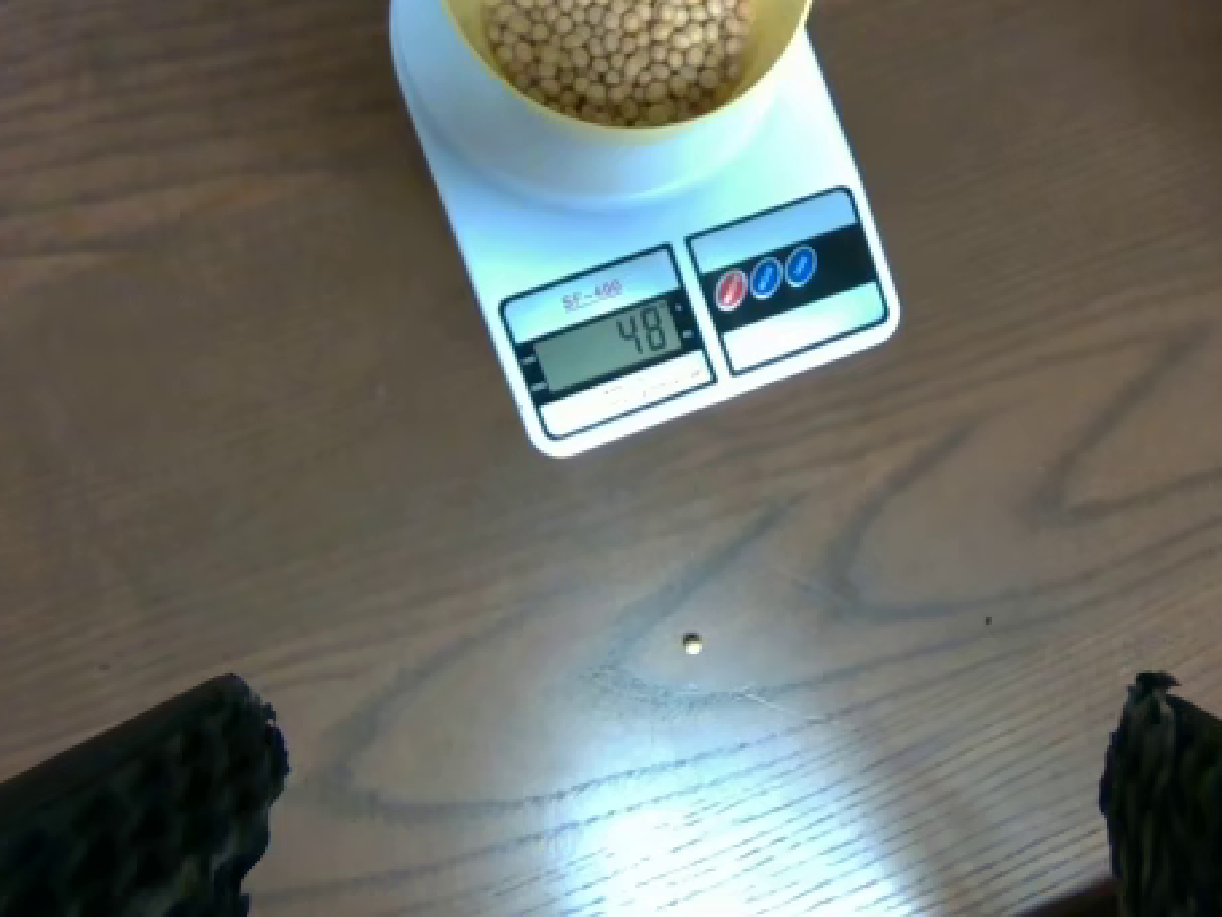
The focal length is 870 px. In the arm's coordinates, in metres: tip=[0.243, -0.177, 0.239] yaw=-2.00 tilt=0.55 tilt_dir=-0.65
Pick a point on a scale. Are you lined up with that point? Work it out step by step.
Scale: at (679, 272)
Going straight down, the gripper lands at: (614, 569)
Gap right in the image: about 0.021 m
Gap up in the image: about 0.113 m
Image right, in the arm's axes = (cos(yaw), sin(yaw)) = (cos(-2.00), sin(-2.00)) = (-0.416, -0.909)
Image up, in the arm's axes = (-sin(yaw), cos(yaw)) = (0.909, -0.416)
Move = gap right * image right + gap up * image up = 0.021 * (-0.416, -0.909) + 0.113 * (0.909, -0.416) = (0.094, -0.066) m
Target = tip + move = (0.243, -0.177) + (0.094, -0.066) = (0.337, -0.243) m
Distance to move = sqrt(0.094^2 + (-0.066)^2) = 0.115 m
Lined up (within 0.02 m)? 0.115 >= 0.02, so no
